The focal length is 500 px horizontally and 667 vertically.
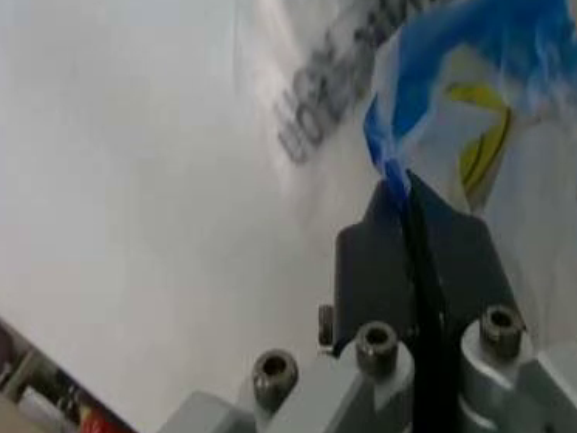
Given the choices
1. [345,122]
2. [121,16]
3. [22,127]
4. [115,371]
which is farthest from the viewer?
[115,371]

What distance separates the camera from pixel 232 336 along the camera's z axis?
0.701m

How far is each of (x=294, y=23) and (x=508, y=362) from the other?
0.332m

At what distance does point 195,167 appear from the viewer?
56.8 cm

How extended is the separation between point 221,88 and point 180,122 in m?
0.067

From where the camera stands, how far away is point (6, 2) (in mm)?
553

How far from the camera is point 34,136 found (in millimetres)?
644

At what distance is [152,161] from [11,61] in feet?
0.573

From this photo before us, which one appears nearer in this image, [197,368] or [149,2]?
[149,2]

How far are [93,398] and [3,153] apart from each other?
449mm

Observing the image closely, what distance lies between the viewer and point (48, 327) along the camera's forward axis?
0.876 metres

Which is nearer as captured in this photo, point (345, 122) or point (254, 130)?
point (345, 122)

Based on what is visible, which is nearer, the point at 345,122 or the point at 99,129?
the point at 345,122

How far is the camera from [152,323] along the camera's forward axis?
75.8 cm

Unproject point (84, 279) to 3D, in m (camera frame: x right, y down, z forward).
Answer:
(-0.291, 0.067, 0.763)

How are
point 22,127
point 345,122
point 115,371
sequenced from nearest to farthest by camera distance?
point 345,122 < point 22,127 < point 115,371

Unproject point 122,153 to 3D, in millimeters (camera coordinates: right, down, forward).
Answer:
(-188, -54, 601)

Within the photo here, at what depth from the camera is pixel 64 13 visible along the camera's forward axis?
1.740 feet

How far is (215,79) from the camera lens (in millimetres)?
499

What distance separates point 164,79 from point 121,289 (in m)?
0.305

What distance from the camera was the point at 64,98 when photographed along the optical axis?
59.2 cm

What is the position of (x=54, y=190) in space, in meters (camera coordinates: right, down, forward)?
(-0.299, -0.025, 0.685)
